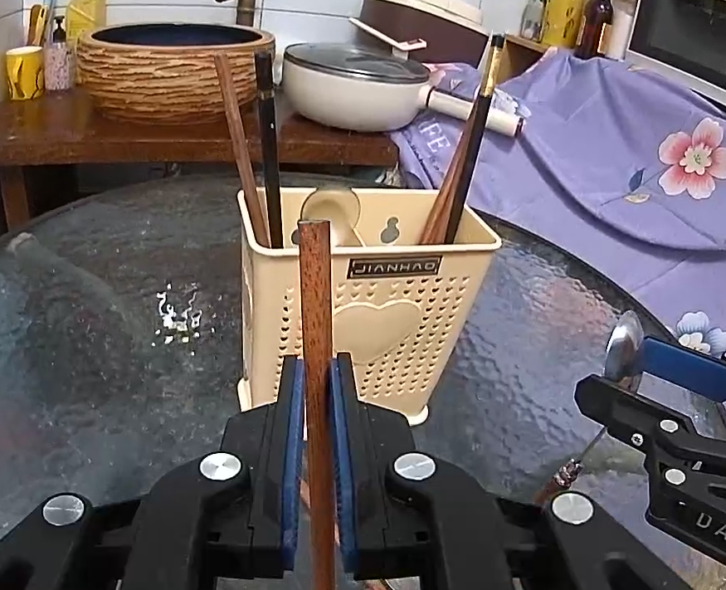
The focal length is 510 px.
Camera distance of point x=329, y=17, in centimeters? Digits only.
111.9
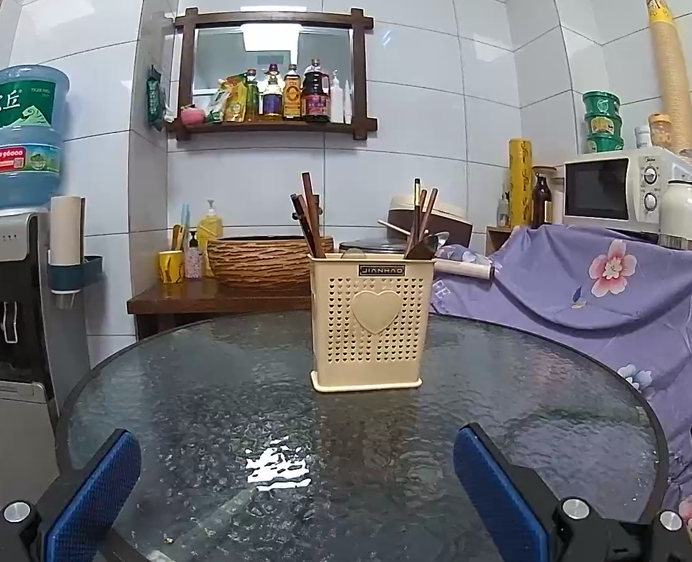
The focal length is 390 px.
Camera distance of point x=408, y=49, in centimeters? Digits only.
141.8
